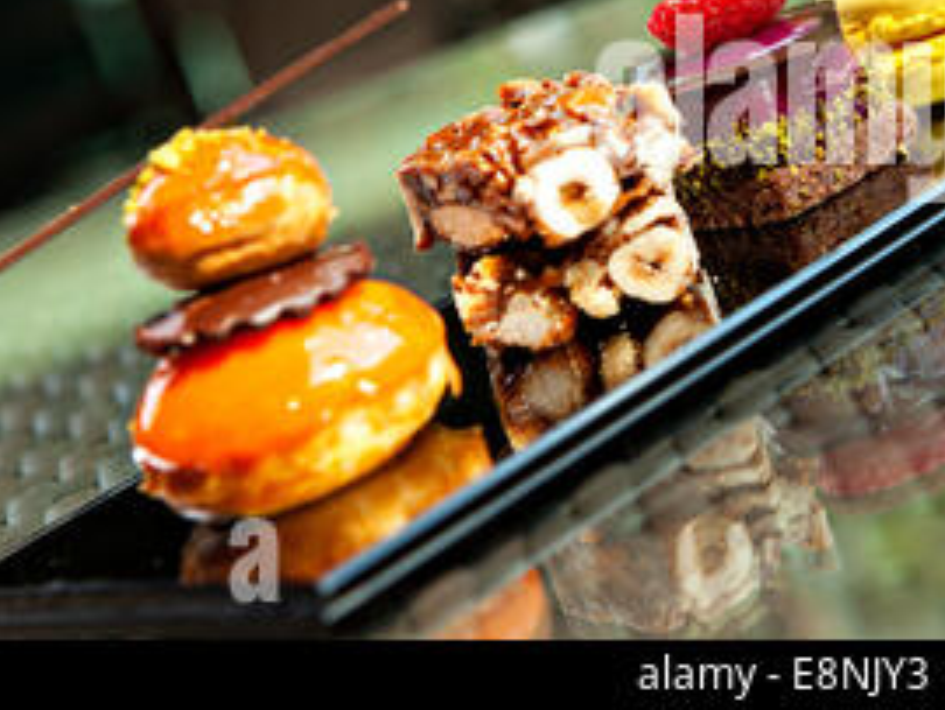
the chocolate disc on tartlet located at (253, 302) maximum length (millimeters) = 30
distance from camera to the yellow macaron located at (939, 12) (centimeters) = 32.4
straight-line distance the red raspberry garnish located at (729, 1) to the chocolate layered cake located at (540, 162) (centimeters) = 4.2
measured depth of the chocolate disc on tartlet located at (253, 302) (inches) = 10.6
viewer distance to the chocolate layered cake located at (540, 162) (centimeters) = 28.1
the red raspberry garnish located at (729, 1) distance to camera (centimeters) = 30.7
